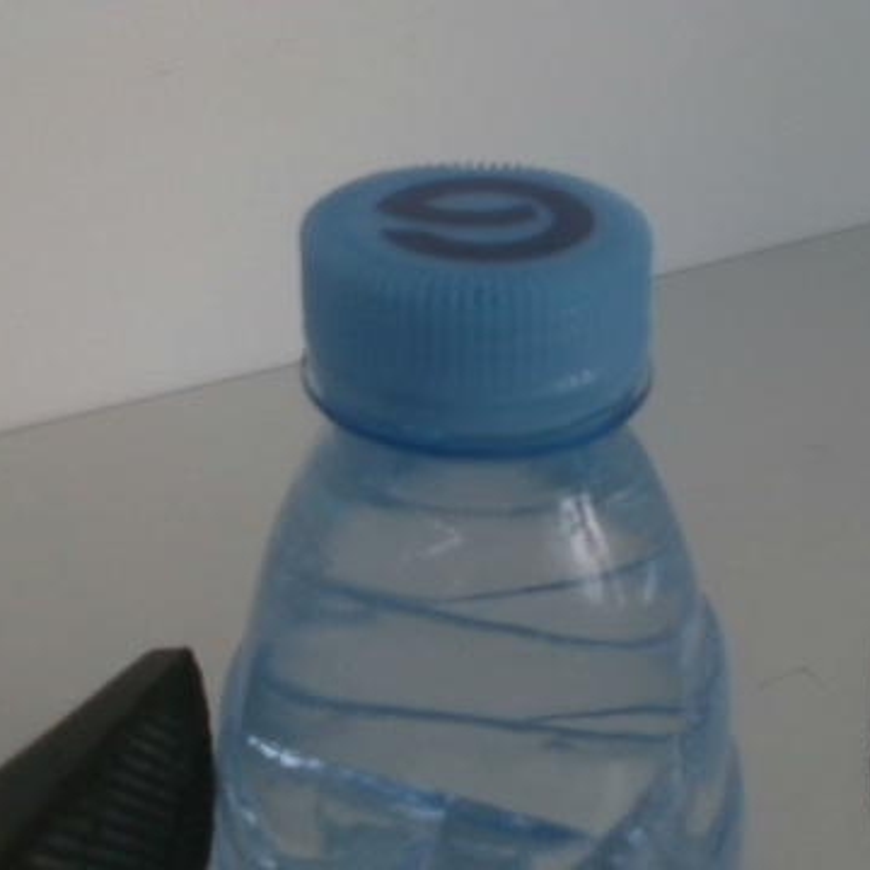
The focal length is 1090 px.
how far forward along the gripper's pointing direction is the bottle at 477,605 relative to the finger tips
17 centimeters.
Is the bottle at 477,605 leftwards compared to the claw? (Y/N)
Y.
